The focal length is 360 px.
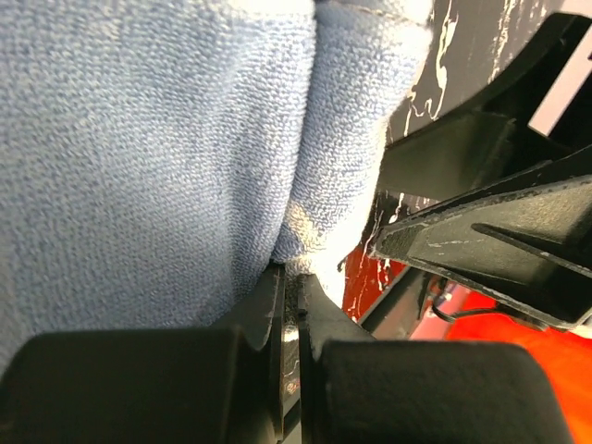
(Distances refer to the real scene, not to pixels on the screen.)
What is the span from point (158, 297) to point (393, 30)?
0.312 feet

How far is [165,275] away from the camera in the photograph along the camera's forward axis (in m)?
0.102

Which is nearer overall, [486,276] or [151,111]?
[151,111]

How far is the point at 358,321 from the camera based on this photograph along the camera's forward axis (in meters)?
0.295

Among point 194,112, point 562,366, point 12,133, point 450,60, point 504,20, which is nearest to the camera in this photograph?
point 12,133

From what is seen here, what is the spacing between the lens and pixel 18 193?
2.67 inches

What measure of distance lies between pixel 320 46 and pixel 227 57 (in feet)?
0.084

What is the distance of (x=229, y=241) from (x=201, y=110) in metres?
0.044

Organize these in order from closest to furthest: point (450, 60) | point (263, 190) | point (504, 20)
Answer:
point (263, 190) → point (450, 60) → point (504, 20)

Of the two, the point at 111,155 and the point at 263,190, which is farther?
the point at 263,190

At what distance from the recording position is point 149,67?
0.074 metres

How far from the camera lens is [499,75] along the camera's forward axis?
0.176m

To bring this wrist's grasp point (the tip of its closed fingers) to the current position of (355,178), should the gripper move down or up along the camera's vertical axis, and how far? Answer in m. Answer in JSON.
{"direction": "up", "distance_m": 0.034}

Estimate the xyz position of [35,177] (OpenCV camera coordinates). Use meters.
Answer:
(-0.051, -0.009, 0.069)

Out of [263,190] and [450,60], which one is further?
[450,60]

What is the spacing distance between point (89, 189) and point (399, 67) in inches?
3.17

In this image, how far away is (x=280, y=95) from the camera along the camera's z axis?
0.305 ft

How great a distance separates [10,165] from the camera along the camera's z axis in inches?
2.57

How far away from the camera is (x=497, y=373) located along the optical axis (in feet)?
0.106

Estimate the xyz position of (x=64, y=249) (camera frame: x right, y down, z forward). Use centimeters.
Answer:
(-5.1, 0.5, 7.8)

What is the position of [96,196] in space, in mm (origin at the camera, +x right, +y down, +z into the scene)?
(-44, -6, 79)

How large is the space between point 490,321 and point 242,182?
2.323 feet

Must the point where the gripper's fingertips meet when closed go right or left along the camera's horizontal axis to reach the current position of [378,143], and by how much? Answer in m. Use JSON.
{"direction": "right", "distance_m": 0.027}

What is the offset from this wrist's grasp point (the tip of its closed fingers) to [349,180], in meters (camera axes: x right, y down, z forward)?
(0.018, -0.033, -0.038)

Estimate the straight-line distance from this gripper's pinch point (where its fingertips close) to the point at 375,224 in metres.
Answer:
0.112

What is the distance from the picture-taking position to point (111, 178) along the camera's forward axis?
0.079 m

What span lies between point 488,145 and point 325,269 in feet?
0.375
